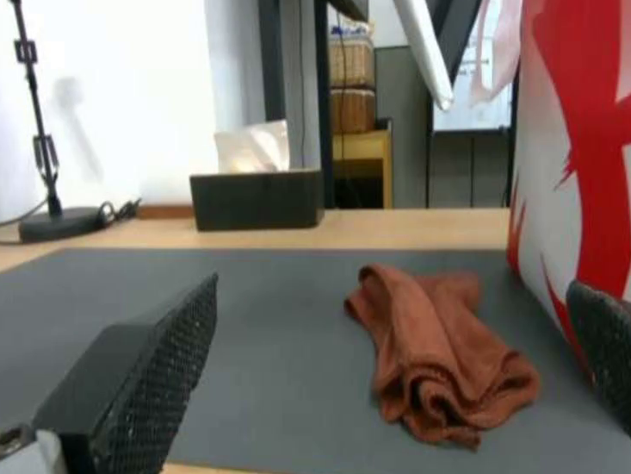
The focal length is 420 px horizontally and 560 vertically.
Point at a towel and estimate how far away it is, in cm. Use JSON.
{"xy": [436, 351], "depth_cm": 28.0}
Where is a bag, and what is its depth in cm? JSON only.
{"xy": [630, 132], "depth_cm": 25.3}
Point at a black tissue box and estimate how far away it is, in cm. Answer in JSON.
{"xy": [255, 200], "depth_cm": 76.4}
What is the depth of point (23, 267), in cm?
63.7
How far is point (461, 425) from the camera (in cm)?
26.8
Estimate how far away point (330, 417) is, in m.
0.291
